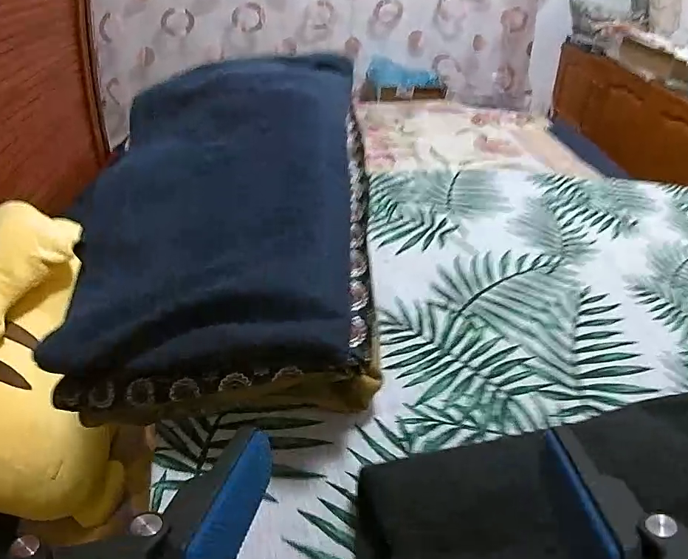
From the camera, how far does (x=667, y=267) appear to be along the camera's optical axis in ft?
1.048

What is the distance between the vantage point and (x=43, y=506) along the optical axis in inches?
12.43

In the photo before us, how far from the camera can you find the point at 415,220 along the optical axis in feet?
1.162

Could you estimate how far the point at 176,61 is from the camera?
71.71 inches

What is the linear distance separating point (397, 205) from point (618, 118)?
6.275 ft

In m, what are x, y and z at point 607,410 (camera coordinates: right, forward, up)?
(0.140, 0.208, -0.069)

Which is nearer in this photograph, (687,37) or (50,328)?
(50,328)

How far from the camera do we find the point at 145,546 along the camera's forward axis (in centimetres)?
6.6

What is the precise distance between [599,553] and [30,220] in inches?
22.10

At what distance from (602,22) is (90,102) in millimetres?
2179

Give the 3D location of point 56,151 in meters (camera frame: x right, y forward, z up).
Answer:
(-0.647, 0.846, 0.295)

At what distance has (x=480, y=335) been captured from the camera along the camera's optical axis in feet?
0.837

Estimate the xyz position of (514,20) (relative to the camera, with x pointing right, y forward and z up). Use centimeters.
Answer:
(79.4, 189.8, 131.6)

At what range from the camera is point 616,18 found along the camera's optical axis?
1737 millimetres

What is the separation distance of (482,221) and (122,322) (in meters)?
0.278

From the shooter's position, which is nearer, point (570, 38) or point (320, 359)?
point (320, 359)

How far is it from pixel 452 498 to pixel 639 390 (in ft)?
0.464

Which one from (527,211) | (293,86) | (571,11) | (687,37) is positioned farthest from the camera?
(571,11)

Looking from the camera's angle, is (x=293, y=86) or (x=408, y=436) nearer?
(x=408, y=436)

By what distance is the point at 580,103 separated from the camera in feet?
6.462

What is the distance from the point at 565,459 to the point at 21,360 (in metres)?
0.453

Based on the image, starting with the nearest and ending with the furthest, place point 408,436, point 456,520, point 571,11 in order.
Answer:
1. point 456,520
2. point 408,436
3. point 571,11

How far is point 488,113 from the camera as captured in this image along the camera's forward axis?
1.497m
